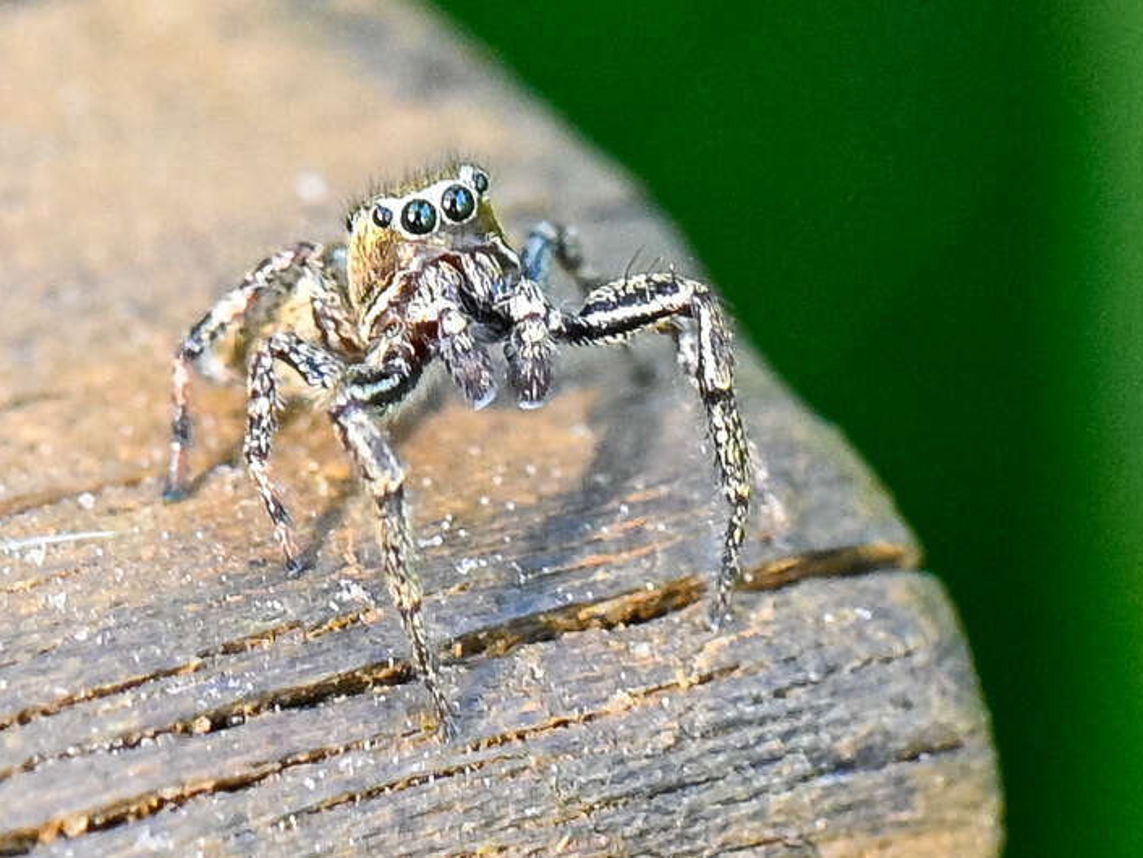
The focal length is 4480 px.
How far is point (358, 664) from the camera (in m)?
0.09
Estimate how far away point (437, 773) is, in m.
0.09
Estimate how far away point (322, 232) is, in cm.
10.8
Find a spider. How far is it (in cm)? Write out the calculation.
Position in the image: (437, 319)
Edge pixels: (178, 345), (729, 358)
Span in the image = sqrt((729 - 178)**2 + (358 - 345)**2) = 551 px
True span ~ 1.3 cm
Distance = focal length * true span / span in the image = 4480 * 1.3 / 551 = 10.6 cm
